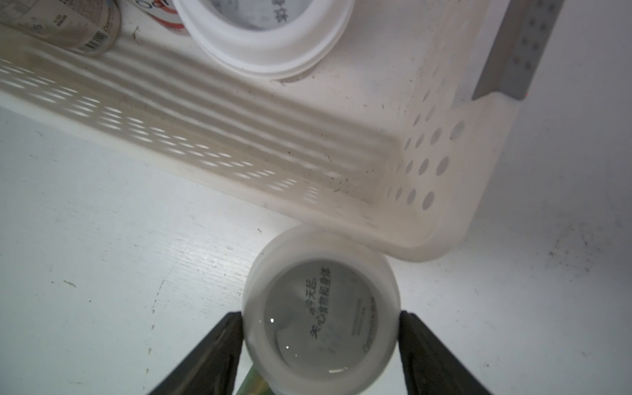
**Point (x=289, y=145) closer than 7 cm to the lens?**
No.

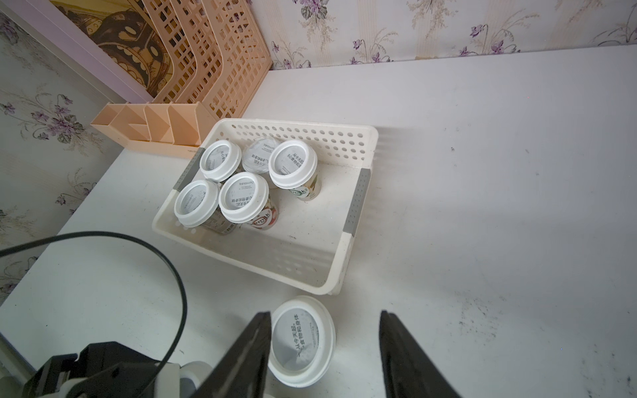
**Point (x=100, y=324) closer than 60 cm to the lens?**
Yes.

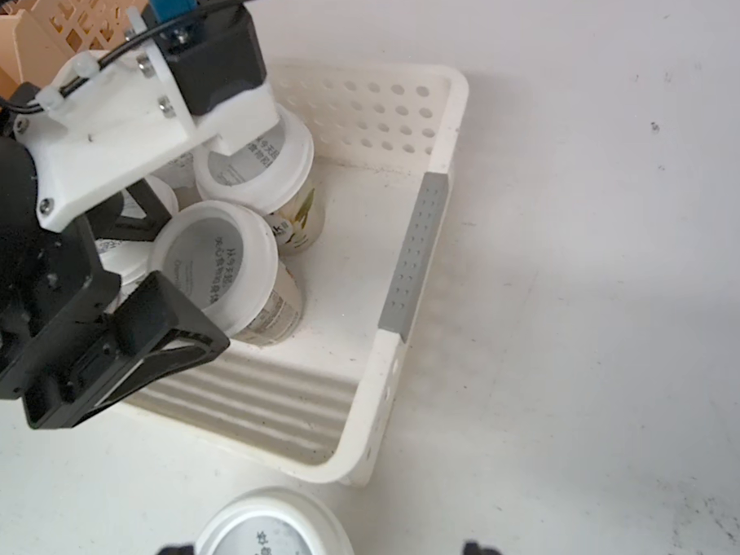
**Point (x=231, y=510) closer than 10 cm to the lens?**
No.

